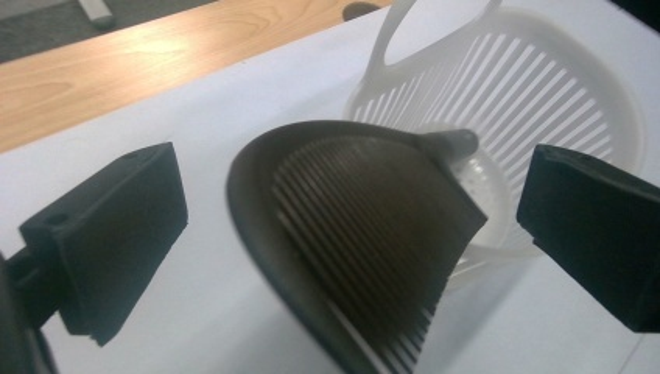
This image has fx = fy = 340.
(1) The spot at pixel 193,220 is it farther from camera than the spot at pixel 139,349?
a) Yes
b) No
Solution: a
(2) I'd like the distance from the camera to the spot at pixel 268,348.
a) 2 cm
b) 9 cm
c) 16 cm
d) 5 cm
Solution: c
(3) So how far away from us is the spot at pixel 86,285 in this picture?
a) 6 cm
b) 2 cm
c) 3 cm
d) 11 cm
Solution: a
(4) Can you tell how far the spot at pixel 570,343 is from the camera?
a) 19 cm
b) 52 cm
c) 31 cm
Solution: a
